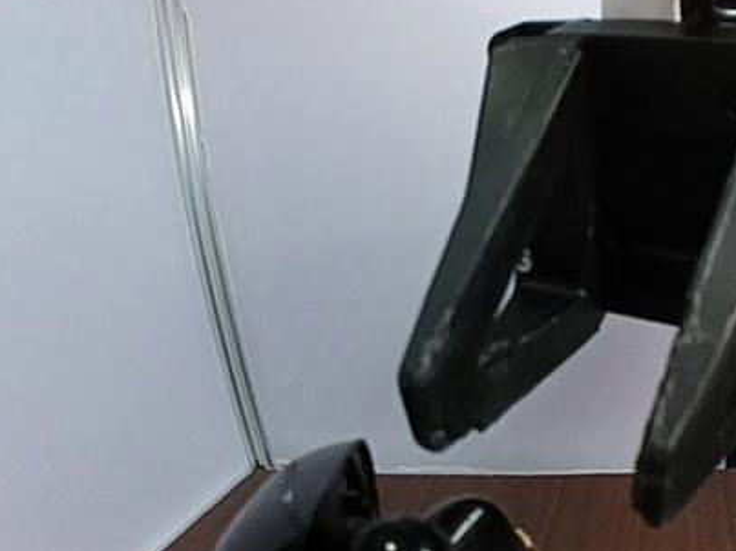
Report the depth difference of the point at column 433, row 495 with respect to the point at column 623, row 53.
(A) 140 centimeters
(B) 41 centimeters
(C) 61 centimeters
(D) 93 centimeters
C
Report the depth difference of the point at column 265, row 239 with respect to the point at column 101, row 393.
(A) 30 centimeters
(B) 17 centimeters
B
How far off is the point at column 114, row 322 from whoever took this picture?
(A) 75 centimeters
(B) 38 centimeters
A
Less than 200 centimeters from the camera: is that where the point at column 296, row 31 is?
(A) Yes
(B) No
A
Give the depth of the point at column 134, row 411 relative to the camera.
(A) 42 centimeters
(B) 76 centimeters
B
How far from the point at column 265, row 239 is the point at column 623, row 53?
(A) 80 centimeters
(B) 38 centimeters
A
